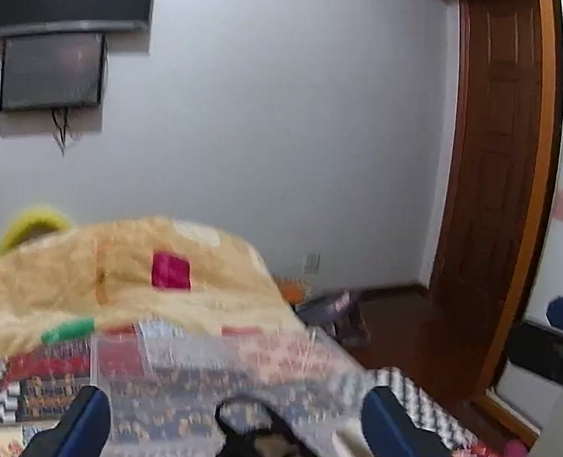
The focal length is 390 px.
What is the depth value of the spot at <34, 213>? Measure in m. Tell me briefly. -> The camera is 1.33 meters from the spot at <34, 213>.
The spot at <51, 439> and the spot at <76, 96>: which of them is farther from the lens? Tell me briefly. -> The spot at <76, 96>, by depth.
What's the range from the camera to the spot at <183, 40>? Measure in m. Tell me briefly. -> It's roughly 1.46 meters from the lens.
